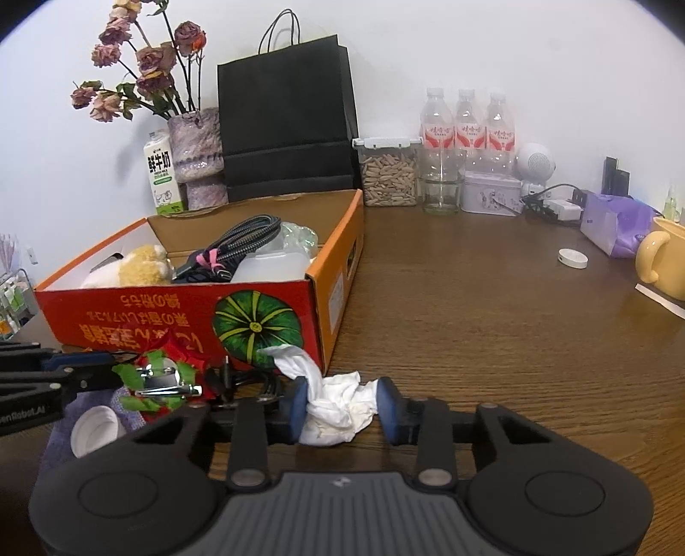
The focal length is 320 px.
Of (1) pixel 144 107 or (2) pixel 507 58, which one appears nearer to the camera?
(2) pixel 507 58

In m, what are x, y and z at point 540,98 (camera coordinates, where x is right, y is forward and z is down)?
(0.396, 0.445, -0.424)

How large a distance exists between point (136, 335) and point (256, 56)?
1.742 ft

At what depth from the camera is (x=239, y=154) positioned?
534 millimetres

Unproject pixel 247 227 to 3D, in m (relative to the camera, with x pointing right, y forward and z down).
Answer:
(-0.106, 0.332, -0.090)

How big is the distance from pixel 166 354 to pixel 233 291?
0.06m

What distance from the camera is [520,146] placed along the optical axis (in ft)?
1.61

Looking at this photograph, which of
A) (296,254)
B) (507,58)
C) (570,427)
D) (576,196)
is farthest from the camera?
(576,196)

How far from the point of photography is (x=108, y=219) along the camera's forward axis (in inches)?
31.46

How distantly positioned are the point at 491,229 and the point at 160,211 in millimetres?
688

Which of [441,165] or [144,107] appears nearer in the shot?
[441,165]

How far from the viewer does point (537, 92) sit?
440 millimetres

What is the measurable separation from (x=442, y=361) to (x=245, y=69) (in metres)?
0.59

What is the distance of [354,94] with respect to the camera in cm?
53.1

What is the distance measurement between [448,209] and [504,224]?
0.10m

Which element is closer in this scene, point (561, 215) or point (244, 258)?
point (244, 258)

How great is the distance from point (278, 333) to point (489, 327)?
0.16m

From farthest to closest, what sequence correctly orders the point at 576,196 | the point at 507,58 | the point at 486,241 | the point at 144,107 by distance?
the point at 144,107 → the point at 576,196 → the point at 507,58 → the point at 486,241

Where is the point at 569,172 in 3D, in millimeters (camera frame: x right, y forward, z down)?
(484, 510, -293)

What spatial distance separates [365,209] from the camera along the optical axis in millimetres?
539

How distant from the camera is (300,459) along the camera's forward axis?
5.90 inches

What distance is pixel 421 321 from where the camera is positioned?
0.24m

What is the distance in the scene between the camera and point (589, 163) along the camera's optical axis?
0.48m
